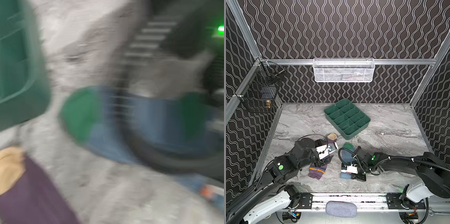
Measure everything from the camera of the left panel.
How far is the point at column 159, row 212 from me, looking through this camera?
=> 320 millimeters
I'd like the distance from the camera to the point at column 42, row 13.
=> 480 millimeters
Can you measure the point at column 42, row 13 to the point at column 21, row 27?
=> 78 millimeters
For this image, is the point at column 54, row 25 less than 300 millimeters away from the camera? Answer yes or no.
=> no
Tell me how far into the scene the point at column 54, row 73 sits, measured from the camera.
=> 425 millimeters
